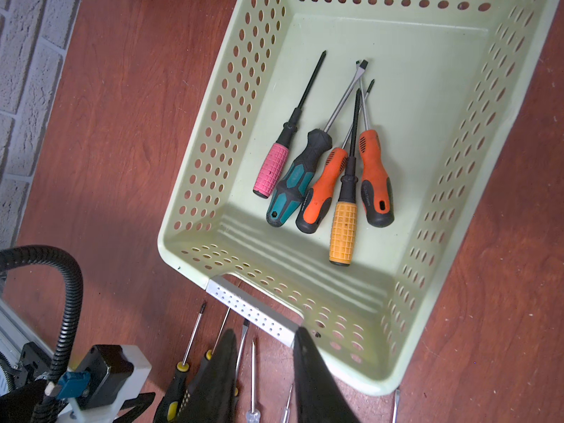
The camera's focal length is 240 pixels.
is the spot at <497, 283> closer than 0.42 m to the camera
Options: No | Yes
Yes
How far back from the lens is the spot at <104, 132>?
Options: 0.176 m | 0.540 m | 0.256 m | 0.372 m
0.372 m
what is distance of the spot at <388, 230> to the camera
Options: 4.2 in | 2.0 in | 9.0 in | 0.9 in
9.0 in
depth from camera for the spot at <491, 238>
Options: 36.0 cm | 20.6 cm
20.6 cm
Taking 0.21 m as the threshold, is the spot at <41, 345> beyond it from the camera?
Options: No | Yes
Yes
